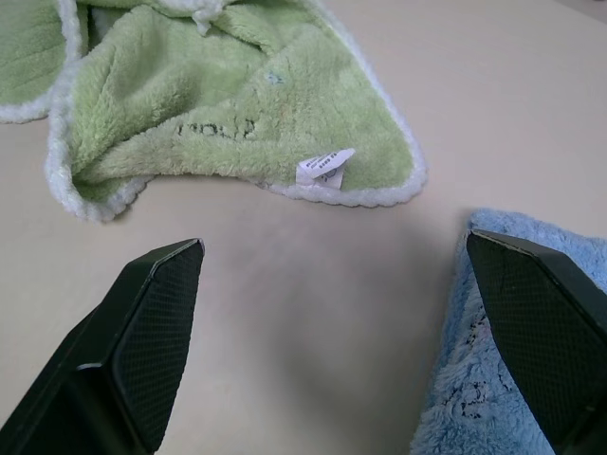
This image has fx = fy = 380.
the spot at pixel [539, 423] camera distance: 7 centimeters
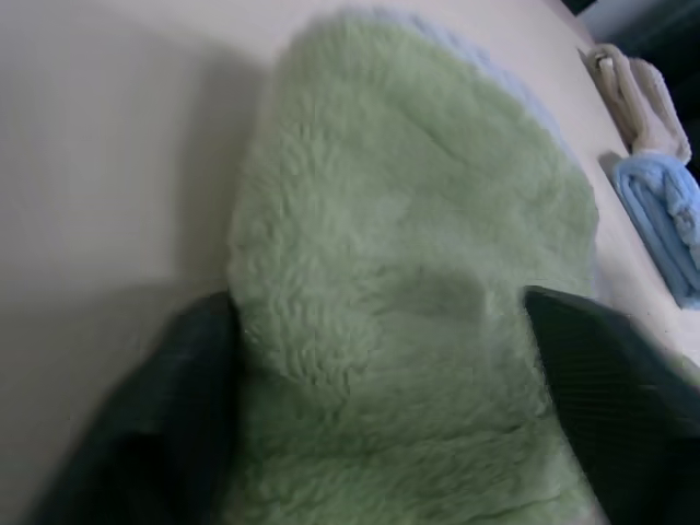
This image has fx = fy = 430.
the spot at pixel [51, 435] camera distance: 7 centimeters
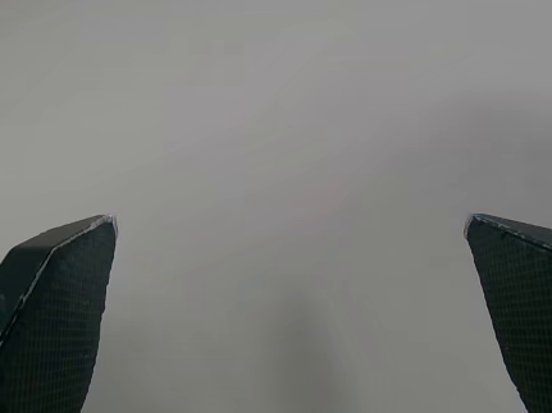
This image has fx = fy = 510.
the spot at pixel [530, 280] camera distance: 8 centimeters
